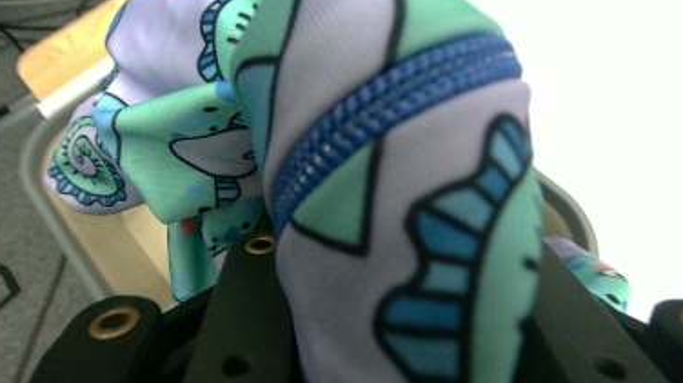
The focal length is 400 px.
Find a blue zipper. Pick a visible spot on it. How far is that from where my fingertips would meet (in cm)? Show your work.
Where the fingertips would meet: at (364, 197), depth ≈ 11.4 cm
Blue zipper: at (471, 62), depth ≈ 5.5 cm
Ahead = object depth - fingertip depth = 5.5 - 11.4 = -5.9 cm
Right of the fingertips ≈ 1.0 cm
Down from the fingertips ≈ -2.3 cm
Straight-line distance = sqrt(ahead^2 + right^2 + down^2) = sqrt((-5.9)^2 + 1.0^2 + (-2.3)^2) = 6.4 cm
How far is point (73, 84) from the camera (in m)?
0.363
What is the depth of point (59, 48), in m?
0.382
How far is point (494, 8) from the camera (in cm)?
35.6
